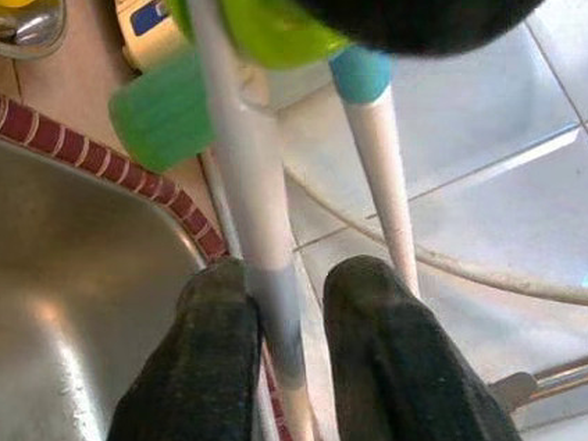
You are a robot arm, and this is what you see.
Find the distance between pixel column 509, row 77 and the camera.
Roughly 0.469 meters

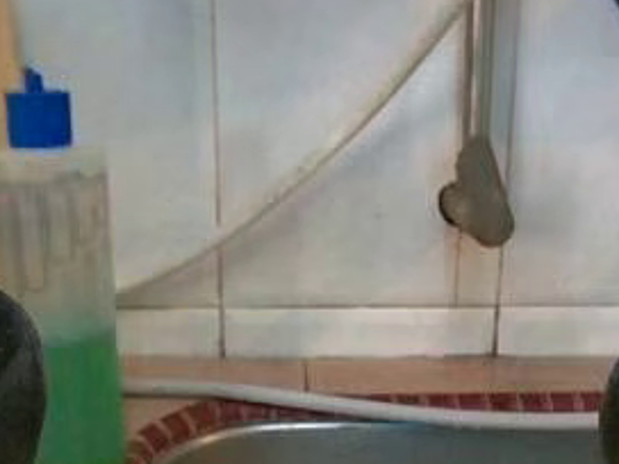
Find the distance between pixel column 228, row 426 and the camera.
Roughly 0.547 meters

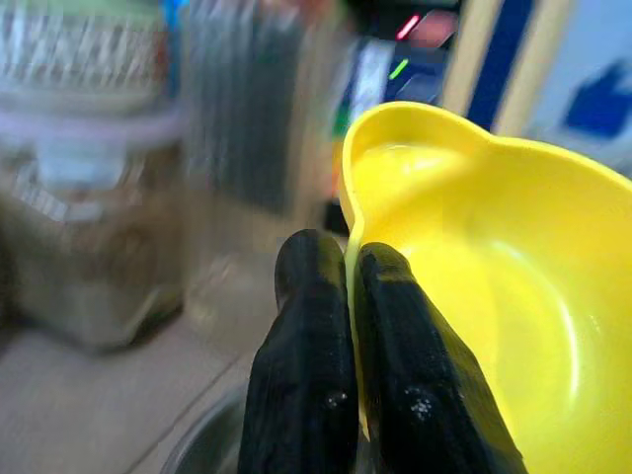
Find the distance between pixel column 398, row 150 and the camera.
Roughly 0.147 meters

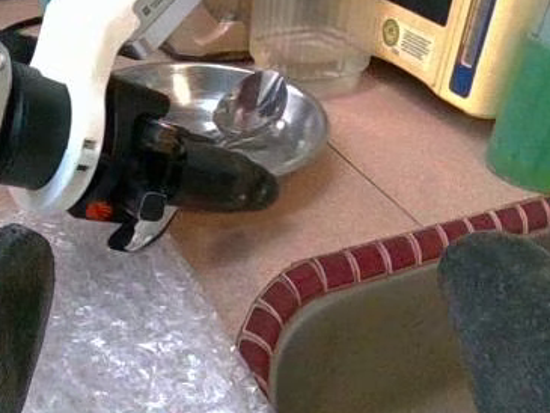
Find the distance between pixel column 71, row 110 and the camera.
Roughly 0.213 meters

